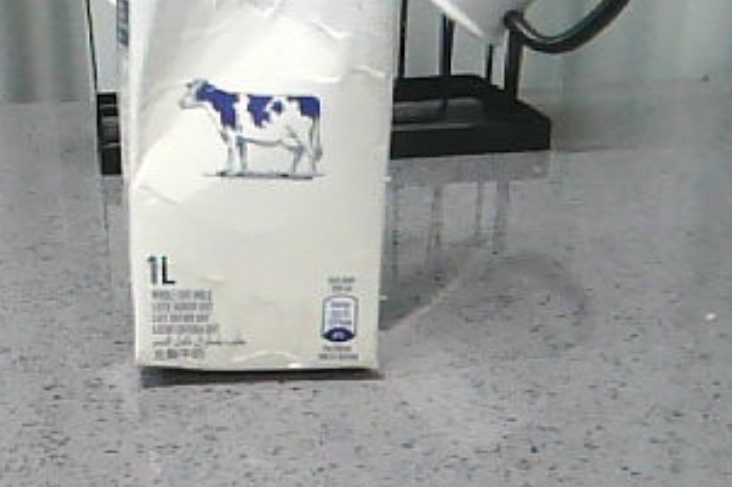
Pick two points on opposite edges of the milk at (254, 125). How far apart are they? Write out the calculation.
True span ≈ 7.3 cm
Endpoints: (124, 125), (389, 125)
Apparent span = 389 − 124 = 265 px
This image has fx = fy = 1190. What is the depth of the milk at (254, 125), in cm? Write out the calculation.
Distance = focal length × true span ÷ apparent span = 1190 × 7.3 ÷ 265 = 32.8 cm
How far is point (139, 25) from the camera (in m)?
0.318
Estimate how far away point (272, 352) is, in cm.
35.8
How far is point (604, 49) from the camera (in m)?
0.753
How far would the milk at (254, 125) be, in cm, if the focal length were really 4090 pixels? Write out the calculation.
Distance = focal length × true span ÷ apparent span = 4090 × 7.3 ÷ 265 = 112.7 cm
